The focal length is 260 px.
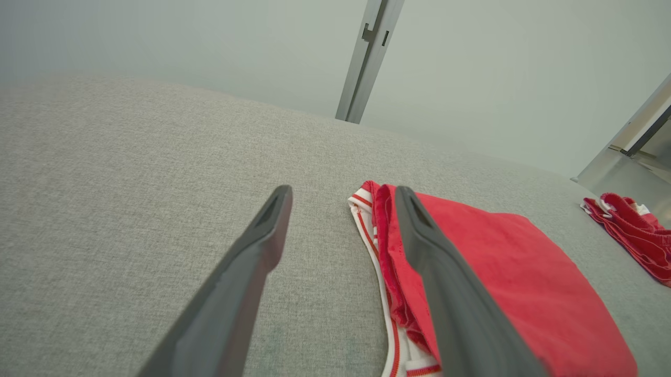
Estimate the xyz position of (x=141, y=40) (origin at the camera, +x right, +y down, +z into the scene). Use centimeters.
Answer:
(-46.3, -31.7, 57.0)

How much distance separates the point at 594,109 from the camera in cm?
84.5

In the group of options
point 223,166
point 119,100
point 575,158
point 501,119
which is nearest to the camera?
point 223,166

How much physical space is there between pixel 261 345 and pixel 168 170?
0.569 ft

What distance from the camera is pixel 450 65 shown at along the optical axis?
2.314 feet

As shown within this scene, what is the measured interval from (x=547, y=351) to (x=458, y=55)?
0.725 m

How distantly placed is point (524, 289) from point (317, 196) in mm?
190

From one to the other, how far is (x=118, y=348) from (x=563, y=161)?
1310 millimetres

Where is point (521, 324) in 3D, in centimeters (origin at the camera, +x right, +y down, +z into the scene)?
(12.3, 10.1, 16.6)

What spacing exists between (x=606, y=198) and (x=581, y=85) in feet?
1.978

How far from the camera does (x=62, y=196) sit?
7.12 inches

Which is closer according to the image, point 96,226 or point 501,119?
point 96,226

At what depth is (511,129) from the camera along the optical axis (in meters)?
0.854

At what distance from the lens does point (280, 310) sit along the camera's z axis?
0.540 ft

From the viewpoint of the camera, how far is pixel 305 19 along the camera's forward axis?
59.5cm

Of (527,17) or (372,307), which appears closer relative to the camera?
(372,307)

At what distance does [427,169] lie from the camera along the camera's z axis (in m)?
0.360

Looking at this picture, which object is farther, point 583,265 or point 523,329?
point 583,265

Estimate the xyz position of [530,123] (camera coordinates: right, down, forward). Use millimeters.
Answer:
(646, -176, 851)

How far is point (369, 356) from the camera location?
15.9cm

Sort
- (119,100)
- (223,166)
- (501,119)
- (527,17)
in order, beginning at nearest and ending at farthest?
(223,166), (119,100), (527,17), (501,119)

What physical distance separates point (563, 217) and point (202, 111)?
0.539 meters

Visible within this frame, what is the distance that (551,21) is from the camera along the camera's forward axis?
0.664 meters
